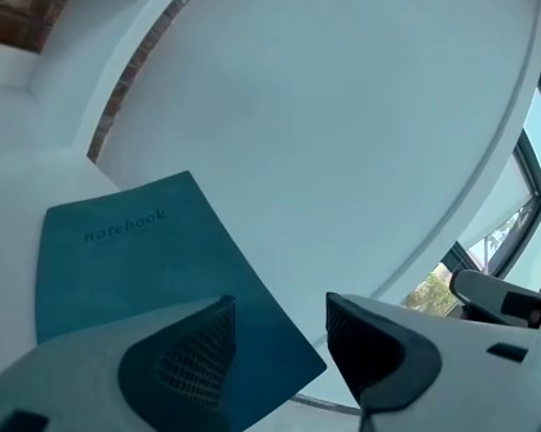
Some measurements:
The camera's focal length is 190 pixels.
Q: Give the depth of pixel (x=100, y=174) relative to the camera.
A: 0.238 meters
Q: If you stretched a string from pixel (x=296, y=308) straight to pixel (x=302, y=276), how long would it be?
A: 0.135 meters
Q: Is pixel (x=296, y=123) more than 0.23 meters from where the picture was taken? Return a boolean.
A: true
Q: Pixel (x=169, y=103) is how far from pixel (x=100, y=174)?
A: 0.338 meters
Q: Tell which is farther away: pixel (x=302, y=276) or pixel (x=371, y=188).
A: pixel (x=302, y=276)
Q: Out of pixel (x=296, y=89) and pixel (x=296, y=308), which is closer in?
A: pixel (x=296, y=89)
